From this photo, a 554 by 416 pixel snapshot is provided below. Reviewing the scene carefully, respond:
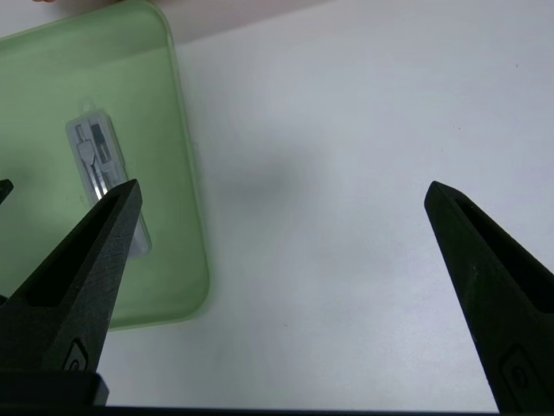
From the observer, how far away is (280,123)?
0.991ft

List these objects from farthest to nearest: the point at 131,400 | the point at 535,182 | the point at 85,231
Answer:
the point at 131,400, the point at 535,182, the point at 85,231

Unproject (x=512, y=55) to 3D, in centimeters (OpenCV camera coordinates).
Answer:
(17.3, -11.2, 28.7)

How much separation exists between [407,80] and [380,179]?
79 millimetres

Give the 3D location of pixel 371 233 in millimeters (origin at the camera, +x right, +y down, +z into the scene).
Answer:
(72, 19, 293)

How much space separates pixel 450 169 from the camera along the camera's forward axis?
0.947 ft

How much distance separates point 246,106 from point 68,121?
0.494ft

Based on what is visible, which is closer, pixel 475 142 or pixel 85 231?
pixel 85 231

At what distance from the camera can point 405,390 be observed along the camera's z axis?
286 millimetres

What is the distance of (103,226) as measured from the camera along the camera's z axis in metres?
0.094

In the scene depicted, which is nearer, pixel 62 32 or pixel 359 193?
pixel 359 193

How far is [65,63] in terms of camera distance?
318 millimetres

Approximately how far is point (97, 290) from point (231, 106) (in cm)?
24.6

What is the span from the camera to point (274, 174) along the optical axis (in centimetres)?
30.1

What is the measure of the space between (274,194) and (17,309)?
240mm

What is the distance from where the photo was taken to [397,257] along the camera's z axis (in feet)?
0.952

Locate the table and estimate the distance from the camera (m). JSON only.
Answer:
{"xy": [339, 144], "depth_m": 0.297}

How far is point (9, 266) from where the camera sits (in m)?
0.320
